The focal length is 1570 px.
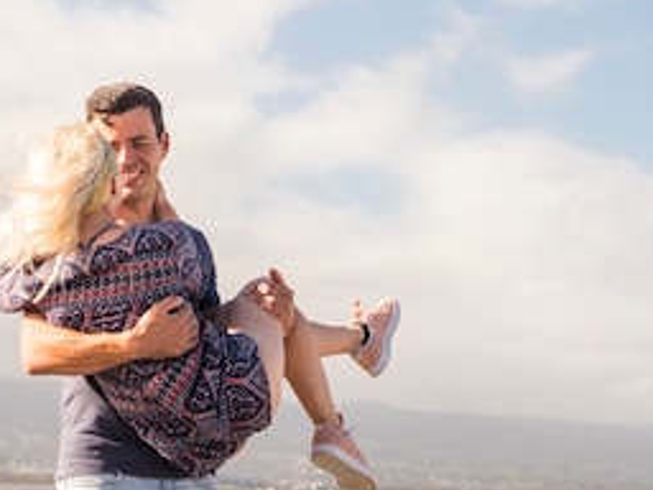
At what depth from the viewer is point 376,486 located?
4.53m

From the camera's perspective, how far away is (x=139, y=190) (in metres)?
4.28

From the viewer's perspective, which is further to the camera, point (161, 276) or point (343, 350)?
point (343, 350)

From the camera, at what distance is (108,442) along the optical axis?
4045 millimetres

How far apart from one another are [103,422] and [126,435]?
7 cm

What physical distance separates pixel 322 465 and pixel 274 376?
0.50m

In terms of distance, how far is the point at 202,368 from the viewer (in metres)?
3.95

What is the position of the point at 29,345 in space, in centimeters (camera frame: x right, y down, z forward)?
(-76, 26, 399)

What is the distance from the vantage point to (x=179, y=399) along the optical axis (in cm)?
391

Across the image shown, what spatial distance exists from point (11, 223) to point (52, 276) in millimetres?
198

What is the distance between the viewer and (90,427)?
13.3 feet

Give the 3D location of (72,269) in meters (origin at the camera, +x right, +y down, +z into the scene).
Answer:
(-0.64, 0.06, 3.96)

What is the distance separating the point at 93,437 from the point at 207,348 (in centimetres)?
39

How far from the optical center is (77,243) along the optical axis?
13.1 feet

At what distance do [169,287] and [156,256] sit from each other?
0.28ft

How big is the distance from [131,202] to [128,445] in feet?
2.26

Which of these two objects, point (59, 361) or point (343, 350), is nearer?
point (59, 361)

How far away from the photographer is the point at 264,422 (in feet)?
13.5

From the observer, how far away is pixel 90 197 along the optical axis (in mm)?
4000

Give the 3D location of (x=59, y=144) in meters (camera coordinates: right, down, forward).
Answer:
(-0.69, -0.26, 4.03)
